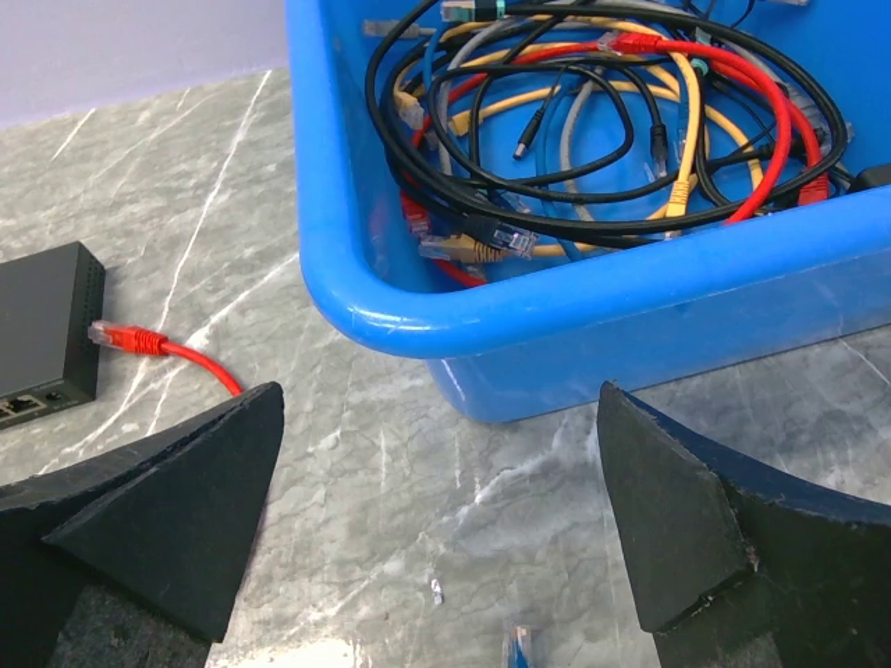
If this photo were printed mirror-reversed across a two-page spread, which page would the red connector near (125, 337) be on, left or right?
Right.
Scanning the camera image from right to left, does the red connector show up earlier than the gripper?
No.
Quick one, camera's view: which side of the black TP-LINK switch is closer to the gripper, left or right?
Right.
